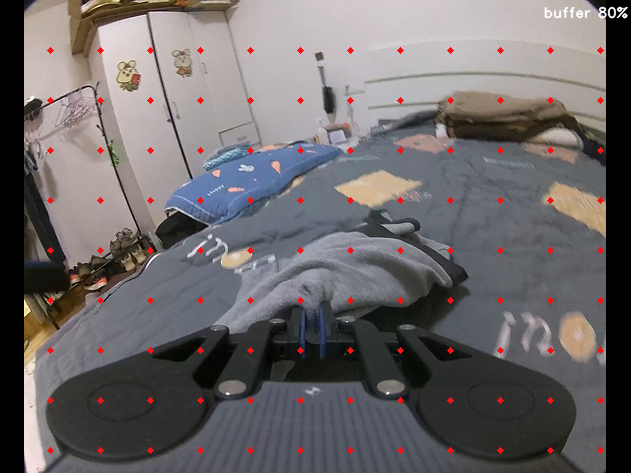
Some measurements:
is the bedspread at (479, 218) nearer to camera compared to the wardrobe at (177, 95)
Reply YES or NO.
YES.
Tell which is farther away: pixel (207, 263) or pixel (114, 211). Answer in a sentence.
It would be pixel (114, 211).
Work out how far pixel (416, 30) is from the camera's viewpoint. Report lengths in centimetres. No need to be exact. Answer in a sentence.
The camera is 110 cm from pixel (416, 30).
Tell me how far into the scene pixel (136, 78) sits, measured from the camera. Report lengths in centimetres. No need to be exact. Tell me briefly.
131 cm from the camera.
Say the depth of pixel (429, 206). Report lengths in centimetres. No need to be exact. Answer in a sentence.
I'd say 53 cm.
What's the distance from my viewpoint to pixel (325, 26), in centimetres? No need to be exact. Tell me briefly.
Approximately 140 cm.
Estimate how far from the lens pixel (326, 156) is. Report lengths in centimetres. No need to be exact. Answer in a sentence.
I'd estimate 112 cm.
